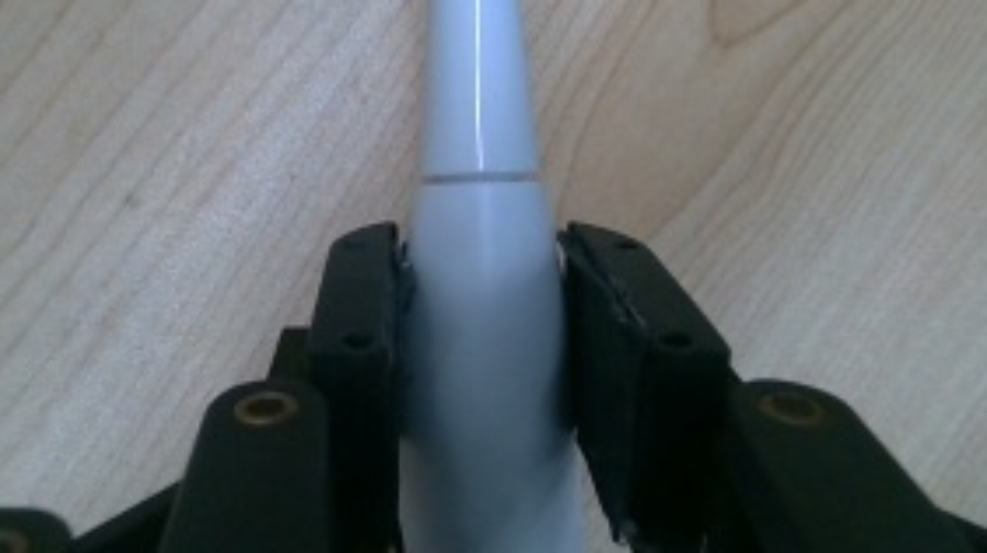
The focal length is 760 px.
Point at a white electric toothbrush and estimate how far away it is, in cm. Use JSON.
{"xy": [491, 530], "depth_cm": 8.6}
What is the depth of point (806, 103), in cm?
12.9
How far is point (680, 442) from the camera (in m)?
0.073
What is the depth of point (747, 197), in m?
0.127
